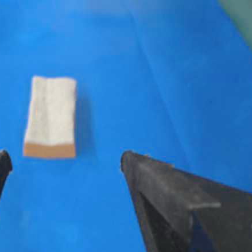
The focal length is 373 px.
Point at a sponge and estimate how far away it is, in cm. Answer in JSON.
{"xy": [52, 116], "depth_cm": 43.4}
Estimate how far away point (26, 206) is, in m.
0.390
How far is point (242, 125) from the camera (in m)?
0.462
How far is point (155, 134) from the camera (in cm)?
45.1
